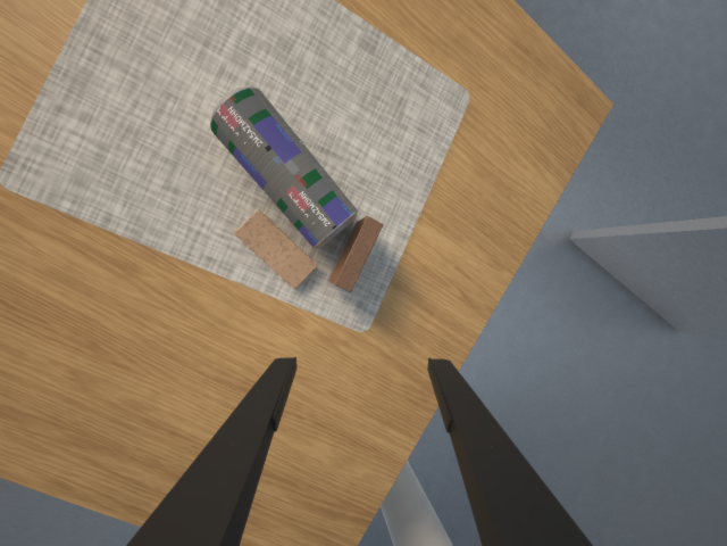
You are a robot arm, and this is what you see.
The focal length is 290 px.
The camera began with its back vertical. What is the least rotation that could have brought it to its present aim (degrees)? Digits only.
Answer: 77
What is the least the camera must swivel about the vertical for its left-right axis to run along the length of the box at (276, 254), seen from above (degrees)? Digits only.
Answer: 45
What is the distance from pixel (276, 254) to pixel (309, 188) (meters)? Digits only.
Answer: 0.074
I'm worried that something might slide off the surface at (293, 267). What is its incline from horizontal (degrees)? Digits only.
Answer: 0
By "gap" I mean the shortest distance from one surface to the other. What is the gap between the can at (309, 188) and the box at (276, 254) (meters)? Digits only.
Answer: 0.013
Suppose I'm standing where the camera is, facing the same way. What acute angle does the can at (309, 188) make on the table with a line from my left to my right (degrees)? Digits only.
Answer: 49
